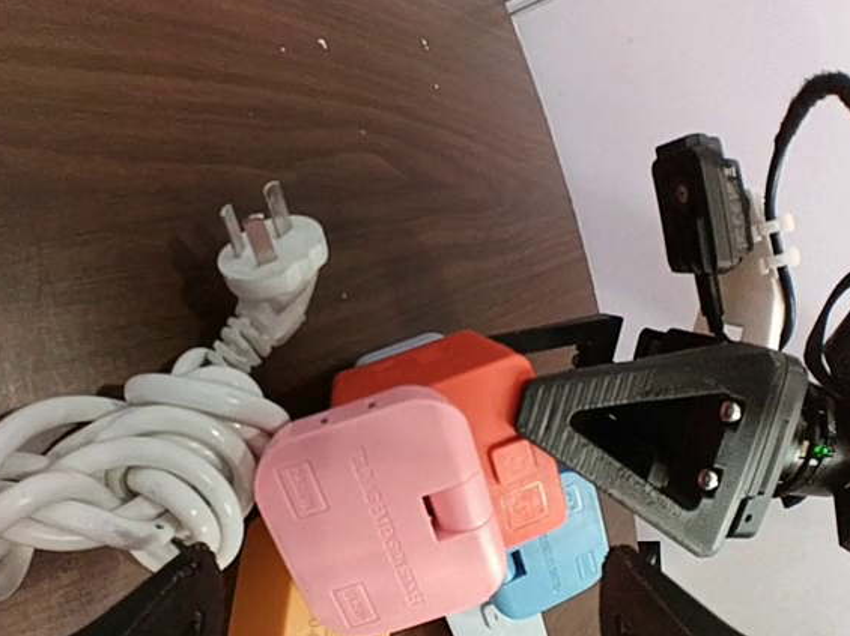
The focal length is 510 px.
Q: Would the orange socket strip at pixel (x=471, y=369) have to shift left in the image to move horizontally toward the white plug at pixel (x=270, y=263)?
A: yes
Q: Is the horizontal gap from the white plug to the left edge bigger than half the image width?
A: no
